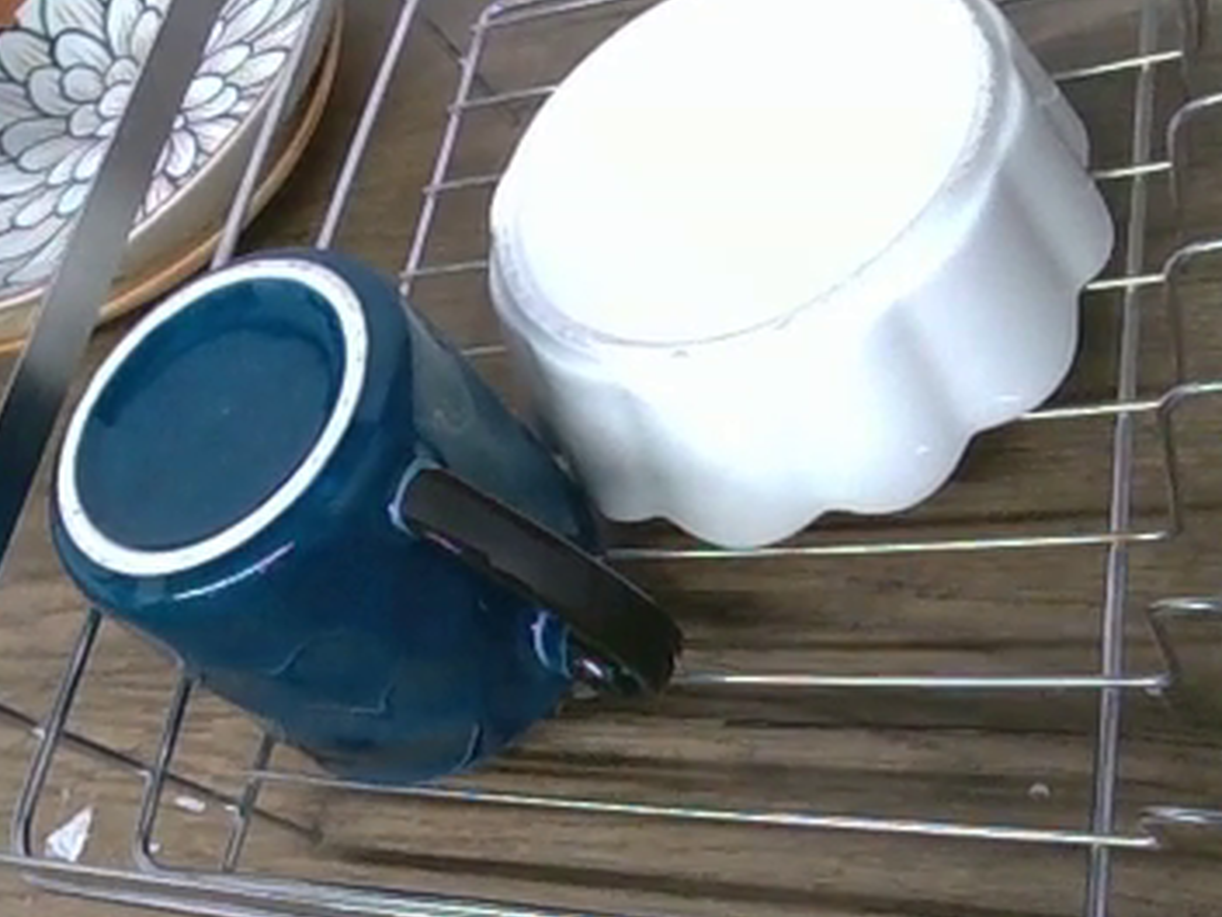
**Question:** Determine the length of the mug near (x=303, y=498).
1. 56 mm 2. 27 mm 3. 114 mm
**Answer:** 3

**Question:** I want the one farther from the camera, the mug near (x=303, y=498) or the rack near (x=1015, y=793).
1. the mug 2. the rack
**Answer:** 2

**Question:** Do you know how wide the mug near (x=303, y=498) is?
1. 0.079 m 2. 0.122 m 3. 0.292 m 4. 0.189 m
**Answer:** 1

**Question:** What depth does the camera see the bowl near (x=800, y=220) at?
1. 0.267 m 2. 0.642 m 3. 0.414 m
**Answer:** 1

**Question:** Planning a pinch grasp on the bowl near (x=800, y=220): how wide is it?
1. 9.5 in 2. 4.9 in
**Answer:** 2

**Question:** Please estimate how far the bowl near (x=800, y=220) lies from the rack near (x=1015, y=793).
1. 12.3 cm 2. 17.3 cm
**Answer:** 1

